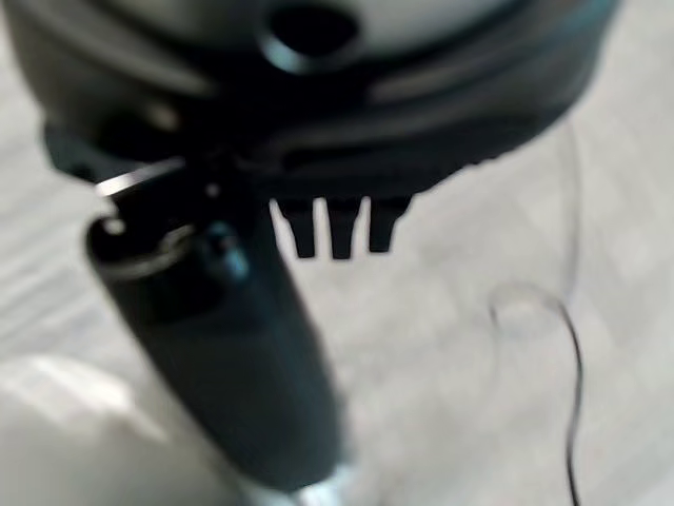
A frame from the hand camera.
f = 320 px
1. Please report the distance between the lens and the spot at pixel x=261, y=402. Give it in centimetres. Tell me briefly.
Somewhere near 11.6cm.
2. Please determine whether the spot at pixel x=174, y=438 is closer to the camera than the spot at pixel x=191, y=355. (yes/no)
no
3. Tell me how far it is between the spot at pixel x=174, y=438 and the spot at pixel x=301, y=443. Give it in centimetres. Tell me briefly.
Just about 23.2cm.
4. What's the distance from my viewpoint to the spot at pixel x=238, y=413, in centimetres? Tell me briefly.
11.5cm or so.
